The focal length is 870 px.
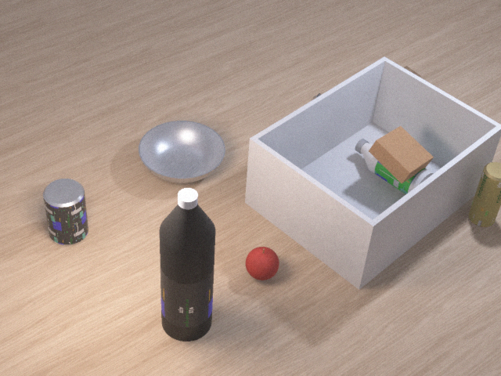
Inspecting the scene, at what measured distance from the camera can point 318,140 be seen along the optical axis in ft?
5.899

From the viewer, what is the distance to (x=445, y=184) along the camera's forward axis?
5.321 ft

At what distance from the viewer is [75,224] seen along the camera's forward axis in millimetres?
1595

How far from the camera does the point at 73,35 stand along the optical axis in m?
2.114

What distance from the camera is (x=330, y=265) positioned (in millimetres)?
1622

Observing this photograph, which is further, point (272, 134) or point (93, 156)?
point (93, 156)

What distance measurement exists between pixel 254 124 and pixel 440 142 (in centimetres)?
40.2

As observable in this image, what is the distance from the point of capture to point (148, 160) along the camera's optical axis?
177.8 centimetres

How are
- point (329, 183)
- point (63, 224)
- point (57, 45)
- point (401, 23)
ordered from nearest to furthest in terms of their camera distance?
point (63, 224)
point (329, 183)
point (57, 45)
point (401, 23)

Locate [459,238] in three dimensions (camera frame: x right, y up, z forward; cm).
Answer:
(40.9, -9.9, 170.0)

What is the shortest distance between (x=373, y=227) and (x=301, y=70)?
0.688 meters

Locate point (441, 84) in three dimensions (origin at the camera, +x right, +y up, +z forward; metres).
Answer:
(0.451, 0.244, 2.055)

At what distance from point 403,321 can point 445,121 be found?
45.8 cm

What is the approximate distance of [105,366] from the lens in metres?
1.445

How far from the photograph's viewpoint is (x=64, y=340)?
1477 mm

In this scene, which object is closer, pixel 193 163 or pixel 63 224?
pixel 63 224

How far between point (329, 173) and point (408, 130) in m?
0.207
